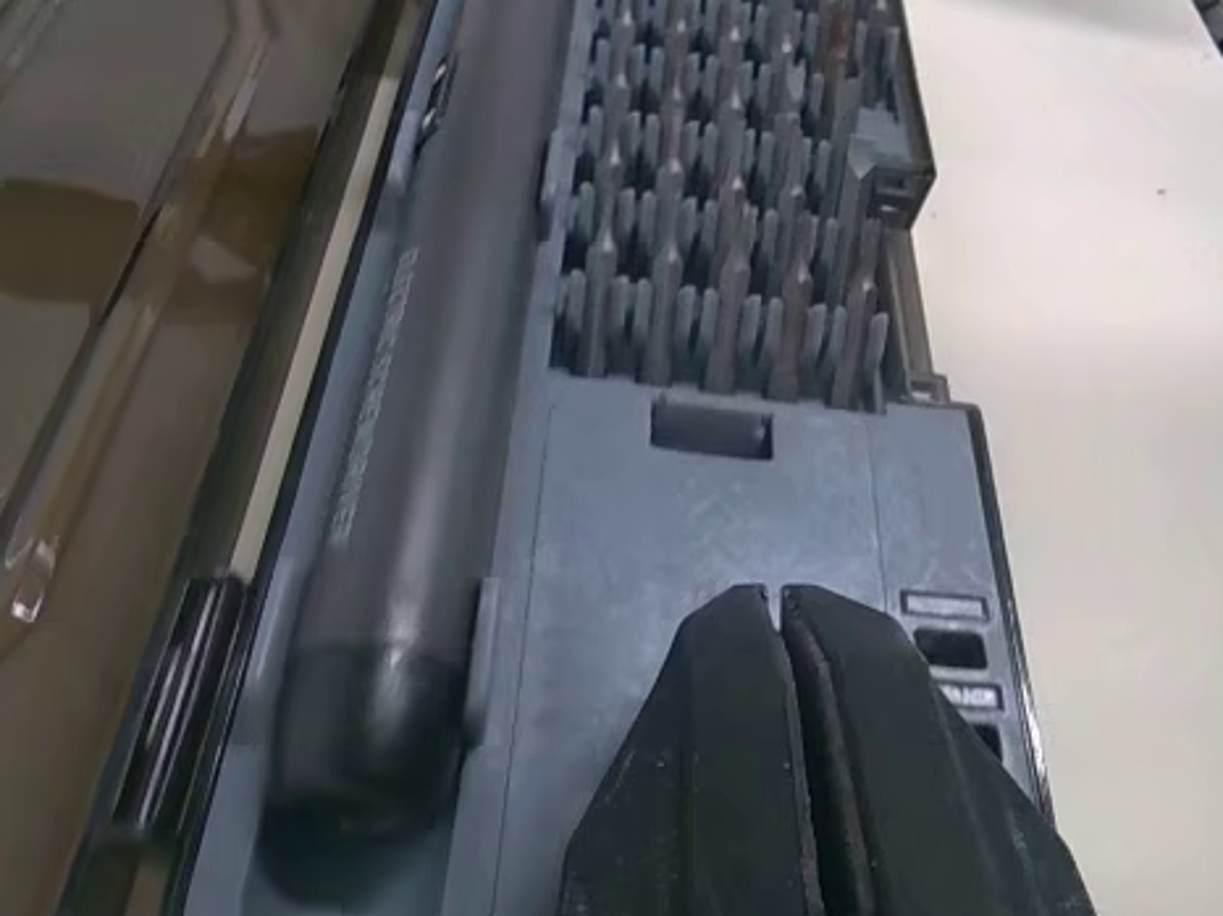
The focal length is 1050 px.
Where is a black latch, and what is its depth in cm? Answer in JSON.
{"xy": [190, 678], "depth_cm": 10.3}
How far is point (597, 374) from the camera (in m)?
0.130
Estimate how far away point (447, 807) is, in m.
0.097
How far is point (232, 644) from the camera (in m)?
0.106
